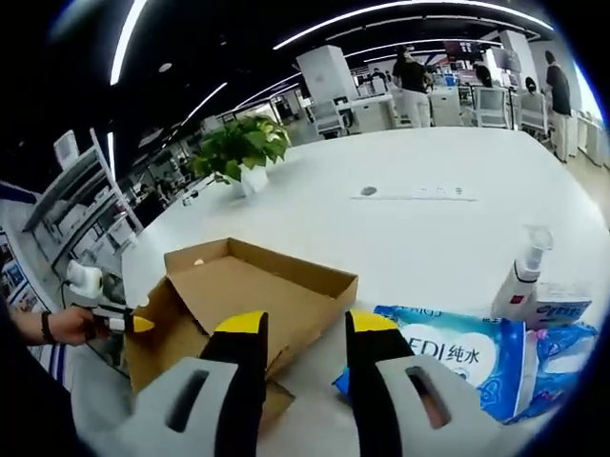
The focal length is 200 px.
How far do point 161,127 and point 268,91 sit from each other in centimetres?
326.7

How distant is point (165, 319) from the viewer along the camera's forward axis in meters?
0.278

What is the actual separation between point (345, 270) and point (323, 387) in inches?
6.80

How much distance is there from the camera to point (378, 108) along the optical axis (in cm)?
243.5

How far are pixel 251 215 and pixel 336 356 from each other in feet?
1.564

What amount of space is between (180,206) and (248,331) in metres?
1.448

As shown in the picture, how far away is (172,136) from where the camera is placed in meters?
4.535

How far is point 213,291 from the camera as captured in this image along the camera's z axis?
0.265 metres

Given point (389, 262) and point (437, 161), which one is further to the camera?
point (437, 161)

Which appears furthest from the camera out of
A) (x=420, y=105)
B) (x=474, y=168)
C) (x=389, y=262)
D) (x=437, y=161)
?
(x=420, y=105)

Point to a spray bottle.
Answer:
[519,276]

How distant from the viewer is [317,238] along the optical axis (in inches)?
15.05

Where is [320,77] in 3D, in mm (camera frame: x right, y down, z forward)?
(362, -3593, 3913)

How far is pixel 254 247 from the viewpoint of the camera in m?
0.334

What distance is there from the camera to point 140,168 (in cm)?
414.1

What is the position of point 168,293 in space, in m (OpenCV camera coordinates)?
(-0.256, 0.127, 0.295)

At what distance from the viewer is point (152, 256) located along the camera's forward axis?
2.218 ft

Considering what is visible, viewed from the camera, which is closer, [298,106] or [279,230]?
[279,230]
